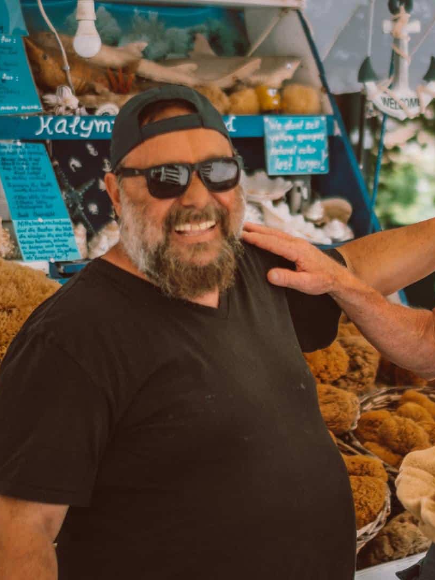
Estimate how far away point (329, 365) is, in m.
3.236
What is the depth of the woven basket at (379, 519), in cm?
264.1
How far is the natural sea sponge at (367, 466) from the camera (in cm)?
282.6
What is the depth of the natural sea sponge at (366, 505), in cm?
267.6
